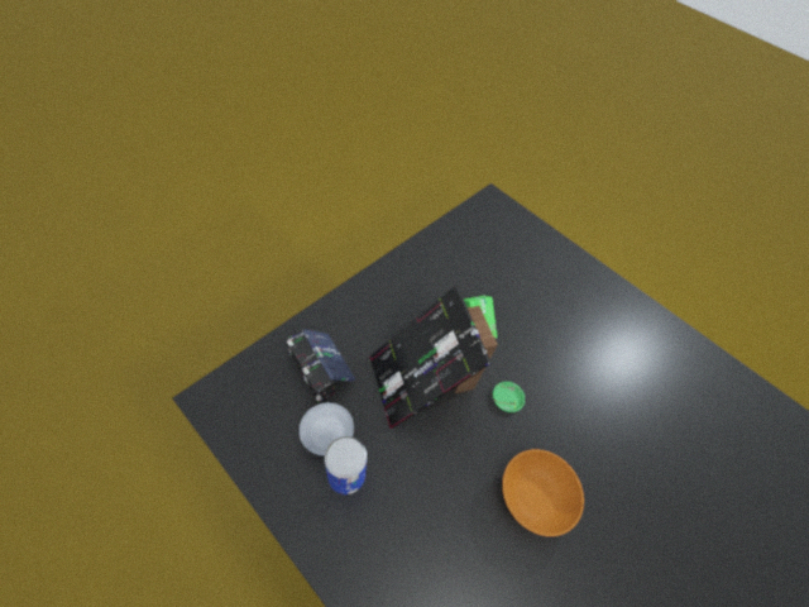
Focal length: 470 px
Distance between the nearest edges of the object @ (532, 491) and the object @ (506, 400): 88 millimetres
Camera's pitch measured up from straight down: 34 deg
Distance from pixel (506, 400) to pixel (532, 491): 177 millimetres
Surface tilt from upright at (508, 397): 90 deg
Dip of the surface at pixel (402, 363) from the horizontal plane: 53 deg
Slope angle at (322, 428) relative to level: 0 deg
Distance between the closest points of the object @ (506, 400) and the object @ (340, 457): 288 millimetres
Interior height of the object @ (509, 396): 8 millimetres
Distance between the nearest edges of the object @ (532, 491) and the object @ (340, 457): 242 millimetres
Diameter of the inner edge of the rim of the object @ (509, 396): 61 millimetres
